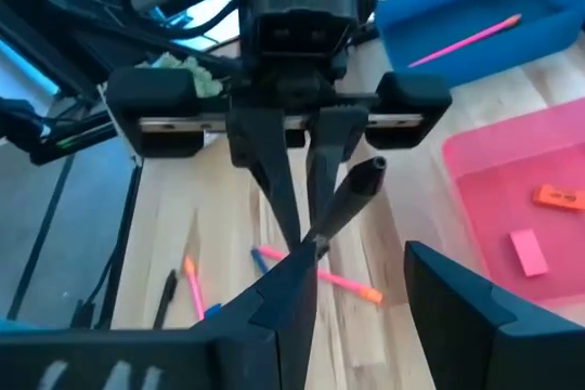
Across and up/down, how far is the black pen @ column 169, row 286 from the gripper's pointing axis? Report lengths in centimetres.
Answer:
23.0cm to the left, 22.3cm down.
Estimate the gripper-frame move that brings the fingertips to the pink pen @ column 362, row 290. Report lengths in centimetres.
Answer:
2.2cm to the right, 18.1cm down, 23.3cm forward.
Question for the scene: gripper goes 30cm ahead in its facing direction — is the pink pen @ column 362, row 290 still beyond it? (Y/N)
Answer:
N.
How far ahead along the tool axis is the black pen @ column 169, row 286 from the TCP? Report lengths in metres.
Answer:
0.299m.
